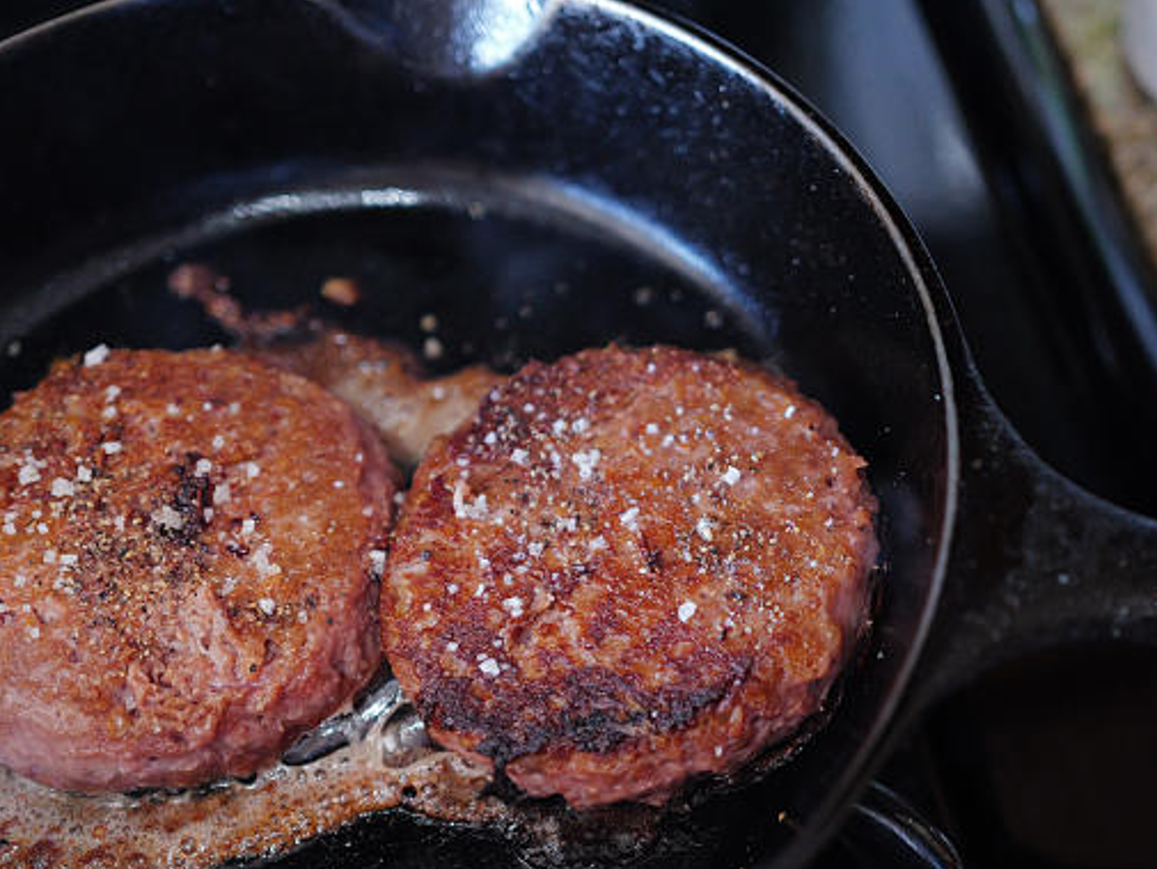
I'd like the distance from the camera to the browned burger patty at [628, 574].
0.438 metres
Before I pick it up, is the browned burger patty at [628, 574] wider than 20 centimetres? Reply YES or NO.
NO
